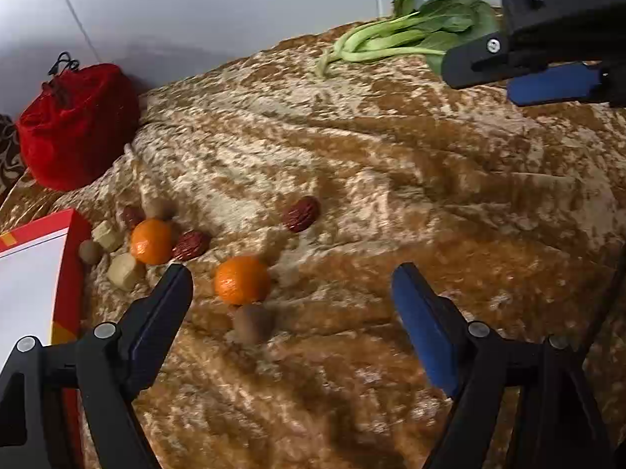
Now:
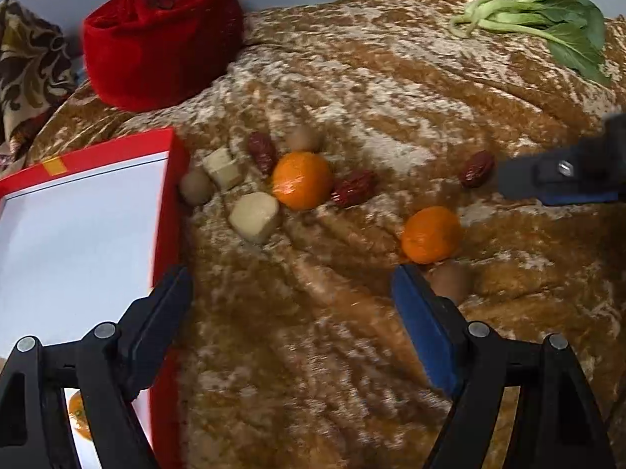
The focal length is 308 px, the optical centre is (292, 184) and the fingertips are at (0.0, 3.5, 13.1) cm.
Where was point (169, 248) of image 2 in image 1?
[68, 299]
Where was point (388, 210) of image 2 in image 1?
[218, 260]
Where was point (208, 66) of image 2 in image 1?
[105, 151]
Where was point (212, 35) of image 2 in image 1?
[104, 125]
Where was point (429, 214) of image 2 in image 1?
[233, 262]
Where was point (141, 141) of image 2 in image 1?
[55, 219]
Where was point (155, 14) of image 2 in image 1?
[60, 115]
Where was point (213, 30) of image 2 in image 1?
[104, 121]
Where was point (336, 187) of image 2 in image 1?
[175, 246]
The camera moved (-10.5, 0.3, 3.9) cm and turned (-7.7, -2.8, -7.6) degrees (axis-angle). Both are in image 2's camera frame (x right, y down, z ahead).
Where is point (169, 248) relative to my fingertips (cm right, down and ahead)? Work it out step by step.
In image 1: (68, 299)
Lens distortion: too large to triangulate
Depth by eye ~ 16.4 cm
Right of the camera ~ -7.0 cm
Down from the camera ~ 3.7 cm
From the fingertips = (right, down, depth) - fingertips = (-7.0, 3.7, 16.4) - (0.0, 3.5, 13.1) = (-7.0, 0.2, 3.3) cm
If I closed now, would that point be between the fingertips? no
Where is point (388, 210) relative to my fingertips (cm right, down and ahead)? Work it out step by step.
In image 1: (218, 260)
Lens distortion: small
With the camera's turn undone = (218, 260) rotated by (7.7, 2.8, 7.6) degrees = (229, 208)
Parallax in x = 229 - 388 = -159 px
Pixels from centre = 229 - 292 = -63 px
Depth = (focal length * move right - pixels from centre * move ahead) / parallax = (308 * (-10.5) - (-63) * 3.9) / (-159) = (-3234 - (-245.7)) / (-159) = -2988.3 / (-159) = 18.8 cm
Right of the camera ~ 6.1 cm
Down from the camera ~ 1.6 cm
From the fingertips = (right, down, depth) - fingertips = (6.1, 1.6, 18.8) - (0.0, 3.5, 13.1) = (6.1, -1.9, 5.7) cm
If I closed now, would that point be between the fingertips? no
